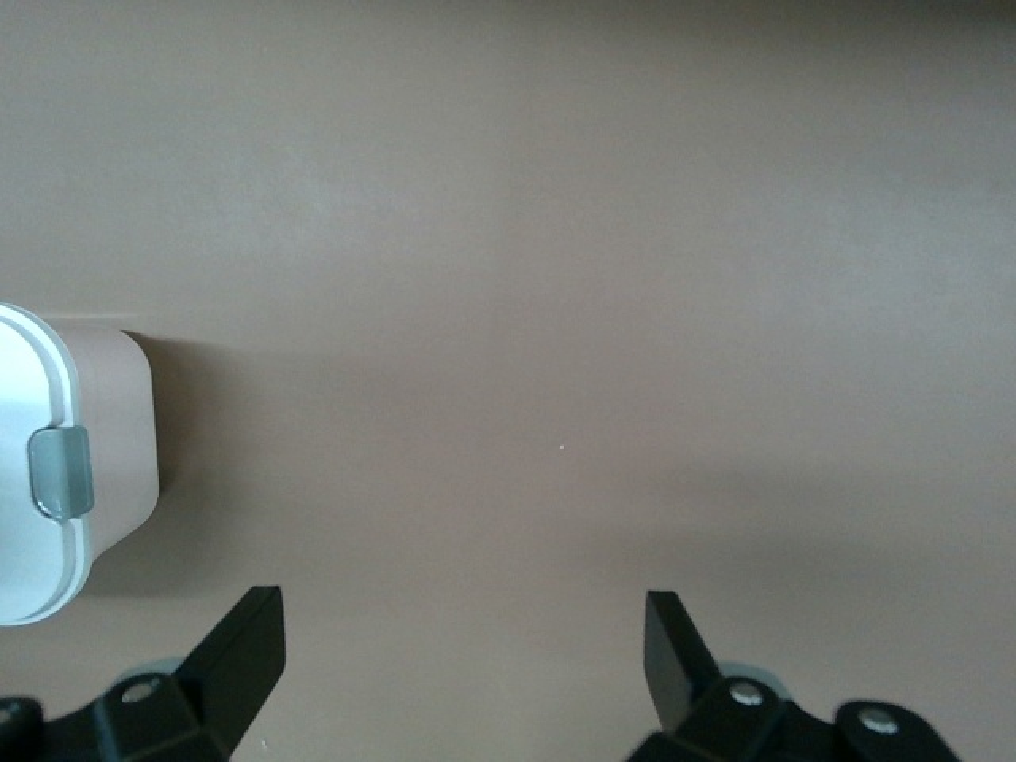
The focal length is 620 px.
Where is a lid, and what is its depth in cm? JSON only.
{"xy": [43, 437], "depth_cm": 42.9}
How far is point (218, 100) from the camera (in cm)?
54.6
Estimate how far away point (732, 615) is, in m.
0.596
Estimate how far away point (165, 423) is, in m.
0.583
